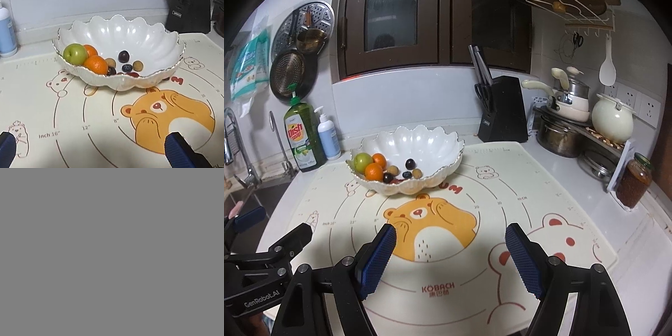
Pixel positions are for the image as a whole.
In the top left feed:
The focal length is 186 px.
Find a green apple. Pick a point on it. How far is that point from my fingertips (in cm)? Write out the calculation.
Where the fingertips would meet: pixel (89, 129), depth ≈ 13.1 cm
Green apple: pixel (75, 53), depth ≈ 34.1 cm
Forward = object depth - fingertip depth = 34.1 - 13.1 = 21.0 cm
Right of the fingertips ≈ -2.7 cm
Down from the fingertips ≈ -8.5 cm
Distance = sqrt(forward^2 + right^2 + down^2) = sqrt(21.0^2 + (-2.7)^2 + (-8.5)^2) = 22.8 cm
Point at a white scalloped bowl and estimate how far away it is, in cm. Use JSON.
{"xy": [156, 45], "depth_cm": 44.2}
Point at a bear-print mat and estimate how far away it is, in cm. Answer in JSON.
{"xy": [92, 163], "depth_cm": 23.6}
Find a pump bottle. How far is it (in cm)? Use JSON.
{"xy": [2, 24], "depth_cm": 41.8}
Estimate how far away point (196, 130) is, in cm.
26.5
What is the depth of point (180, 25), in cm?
52.8
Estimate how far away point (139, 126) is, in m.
0.282
